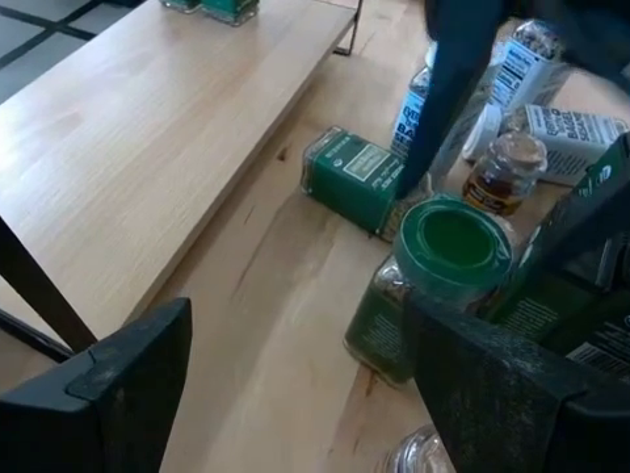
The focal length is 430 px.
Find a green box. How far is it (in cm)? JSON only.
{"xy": [355, 178], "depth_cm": 28.4}
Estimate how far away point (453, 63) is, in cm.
15.0
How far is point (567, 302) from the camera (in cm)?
20.1
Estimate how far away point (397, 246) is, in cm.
17.7
